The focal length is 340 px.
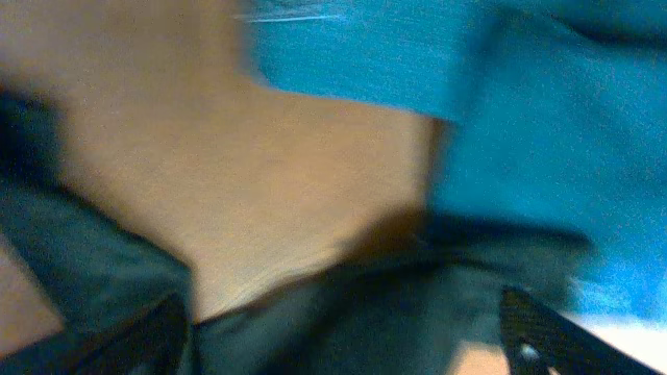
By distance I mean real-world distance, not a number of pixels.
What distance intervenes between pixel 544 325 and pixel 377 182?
0.604ft

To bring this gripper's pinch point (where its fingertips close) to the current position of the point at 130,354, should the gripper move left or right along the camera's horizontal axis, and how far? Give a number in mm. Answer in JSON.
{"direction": "left", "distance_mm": 40}

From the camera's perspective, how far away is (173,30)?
0.240m

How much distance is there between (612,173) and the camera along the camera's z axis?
19.3cm

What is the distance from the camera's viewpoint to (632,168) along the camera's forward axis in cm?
18.9

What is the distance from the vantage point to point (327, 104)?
241 mm

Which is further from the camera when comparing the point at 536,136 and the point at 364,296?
the point at 364,296

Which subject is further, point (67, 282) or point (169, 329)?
point (67, 282)

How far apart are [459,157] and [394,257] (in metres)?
0.095

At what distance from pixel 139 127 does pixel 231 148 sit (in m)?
0.079

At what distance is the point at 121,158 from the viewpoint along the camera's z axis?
0.926 feet

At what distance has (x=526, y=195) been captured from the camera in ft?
0.697

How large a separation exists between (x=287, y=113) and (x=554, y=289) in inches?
8.98

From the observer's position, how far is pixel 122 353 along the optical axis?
65mm

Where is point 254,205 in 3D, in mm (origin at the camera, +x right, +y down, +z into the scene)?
(-62, 16, 278)

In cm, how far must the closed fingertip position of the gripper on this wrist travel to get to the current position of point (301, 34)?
15.5

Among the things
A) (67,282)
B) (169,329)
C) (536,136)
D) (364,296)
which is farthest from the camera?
(67,282)

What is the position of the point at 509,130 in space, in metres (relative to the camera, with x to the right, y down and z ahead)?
(0.106, -0.033, 0.200)

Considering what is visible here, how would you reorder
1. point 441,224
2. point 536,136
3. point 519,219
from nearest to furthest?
point 536,136
point 519,219
point 441,224

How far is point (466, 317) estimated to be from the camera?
0.260 meters

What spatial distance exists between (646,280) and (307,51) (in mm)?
265

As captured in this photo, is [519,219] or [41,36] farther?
[41,36]

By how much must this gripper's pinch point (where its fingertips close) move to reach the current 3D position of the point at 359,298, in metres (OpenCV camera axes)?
(0.024, 0.057, 0.183)

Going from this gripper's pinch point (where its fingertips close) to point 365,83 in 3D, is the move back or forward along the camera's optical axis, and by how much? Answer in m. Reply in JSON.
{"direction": "forward", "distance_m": 0.110}

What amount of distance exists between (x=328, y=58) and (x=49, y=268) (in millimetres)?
319

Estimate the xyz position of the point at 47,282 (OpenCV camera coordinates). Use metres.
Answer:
(-0.269, 0.091, 0.318)

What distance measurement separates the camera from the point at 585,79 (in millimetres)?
176
